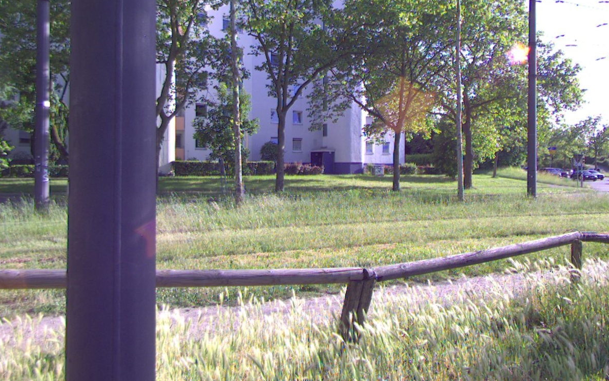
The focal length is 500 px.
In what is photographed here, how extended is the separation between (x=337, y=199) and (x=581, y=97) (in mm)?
23085

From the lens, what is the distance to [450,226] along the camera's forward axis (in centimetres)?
1049

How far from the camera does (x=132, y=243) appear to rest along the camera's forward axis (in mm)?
7987

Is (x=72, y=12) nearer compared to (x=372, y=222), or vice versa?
(x=72, y=12)

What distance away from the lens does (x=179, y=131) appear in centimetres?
4657

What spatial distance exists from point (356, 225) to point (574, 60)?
91.0 ft

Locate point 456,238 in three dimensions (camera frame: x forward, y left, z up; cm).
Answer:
(902, -271, -81)

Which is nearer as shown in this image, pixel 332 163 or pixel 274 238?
pixel 274 238

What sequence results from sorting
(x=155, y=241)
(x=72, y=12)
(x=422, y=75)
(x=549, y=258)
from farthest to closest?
(x=422, y=75) > (x=155, y=241) > (x=549, y=258) > (x=72, y=12)

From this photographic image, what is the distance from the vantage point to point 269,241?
8575mm

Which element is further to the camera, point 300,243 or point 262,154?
point 262,154

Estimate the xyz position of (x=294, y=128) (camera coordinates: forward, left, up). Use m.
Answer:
(52.66, 1.05, 6.24)

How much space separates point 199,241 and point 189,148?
3916 centimetres

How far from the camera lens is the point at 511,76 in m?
29.1

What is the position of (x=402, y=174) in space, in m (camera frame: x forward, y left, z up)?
(46.20, -9.00, 1.47)

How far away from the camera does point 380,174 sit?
44480mm

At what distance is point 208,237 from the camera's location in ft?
29.2

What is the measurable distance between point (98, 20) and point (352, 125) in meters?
50.6

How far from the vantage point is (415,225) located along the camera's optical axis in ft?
33.9

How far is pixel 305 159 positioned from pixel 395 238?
44864 mm

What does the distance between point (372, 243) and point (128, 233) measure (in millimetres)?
4639

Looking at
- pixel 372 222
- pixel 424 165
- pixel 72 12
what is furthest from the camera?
pixel 424 165

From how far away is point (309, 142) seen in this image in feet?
176
